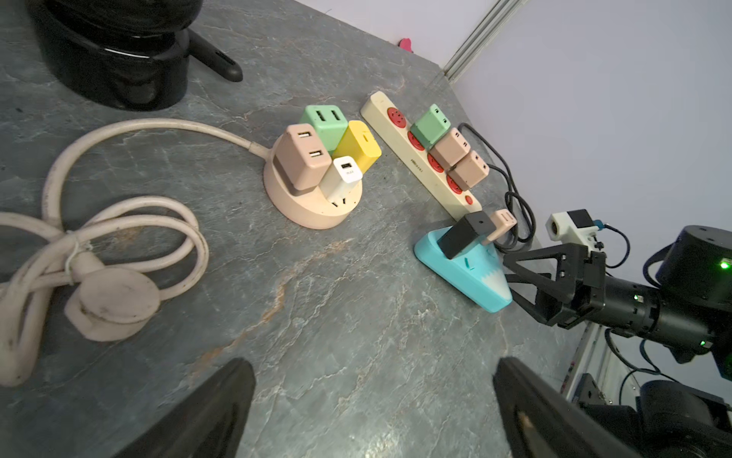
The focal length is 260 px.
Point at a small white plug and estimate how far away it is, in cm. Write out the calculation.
Pixel: (344, 175)
Opposite edges: (327, 199), (353, 159)
Size in the image = √((353 - 327)² + (199 - 159)²) = 48 px
True size ≈ 4.4 cm
Distance from the camera = focal length · true size / size in the image = 260 · 4.4 / 48 = 23.8 cm
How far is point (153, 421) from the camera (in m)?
0.15
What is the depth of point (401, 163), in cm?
40.6
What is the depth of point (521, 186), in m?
0.66
